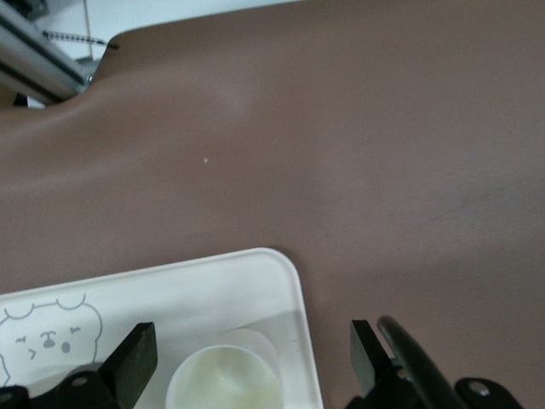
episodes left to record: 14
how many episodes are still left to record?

14 episodes

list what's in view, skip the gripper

white tray, white cup, brown surface, metal bar

Say whether the arm needs to shift left or right to align with the tray at [171, 298]. Tell me briefly.

Left, judging by the image.

How do I reposition the tool tip sideways and up or down so it's aimed at the white cup at [226, 384], in centimeters? Tell me briefly.

3.0 centimetres left and 10.8 centimetres down, then it's aligned.

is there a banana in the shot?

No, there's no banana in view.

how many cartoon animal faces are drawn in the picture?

There is one cartoon animal face.

